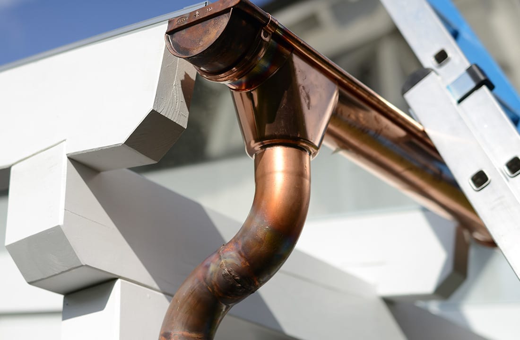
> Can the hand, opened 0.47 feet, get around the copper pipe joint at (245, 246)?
yep
